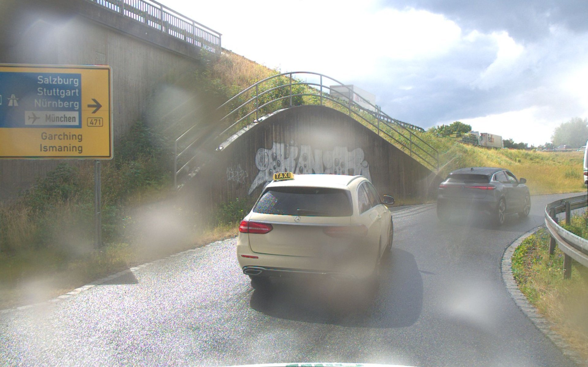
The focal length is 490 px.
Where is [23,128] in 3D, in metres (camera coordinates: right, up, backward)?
(-5.39, 0.96, -9.68)

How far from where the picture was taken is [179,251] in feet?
31.1

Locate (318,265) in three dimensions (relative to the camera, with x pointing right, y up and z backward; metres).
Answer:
(0.23, -0.94, -5.77)

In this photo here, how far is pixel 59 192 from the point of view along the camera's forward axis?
42.0ft

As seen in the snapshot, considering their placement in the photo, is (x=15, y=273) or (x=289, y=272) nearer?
(x=289, y=272)

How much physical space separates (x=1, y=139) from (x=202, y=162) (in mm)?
5663

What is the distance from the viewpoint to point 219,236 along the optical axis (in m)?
11.1

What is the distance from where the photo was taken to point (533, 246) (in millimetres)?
10664

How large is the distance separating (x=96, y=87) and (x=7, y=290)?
4513 mm

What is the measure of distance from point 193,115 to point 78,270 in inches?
383

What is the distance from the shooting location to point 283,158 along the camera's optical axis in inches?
677

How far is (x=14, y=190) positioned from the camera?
14770mm

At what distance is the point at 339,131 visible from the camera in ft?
64.8

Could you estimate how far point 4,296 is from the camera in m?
6.33

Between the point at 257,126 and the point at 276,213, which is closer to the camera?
the point at 276,213

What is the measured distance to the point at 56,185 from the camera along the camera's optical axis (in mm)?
13416

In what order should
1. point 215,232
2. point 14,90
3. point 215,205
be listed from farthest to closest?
point 215,205, point 215,232, point 14,90

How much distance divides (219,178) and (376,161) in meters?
8.90

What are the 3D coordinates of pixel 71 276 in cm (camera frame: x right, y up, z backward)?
(-339, -137, -736)

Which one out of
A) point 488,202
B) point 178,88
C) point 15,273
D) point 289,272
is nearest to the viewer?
point 289,272

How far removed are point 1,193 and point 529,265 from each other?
47.7ft

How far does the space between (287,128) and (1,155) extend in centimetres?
957
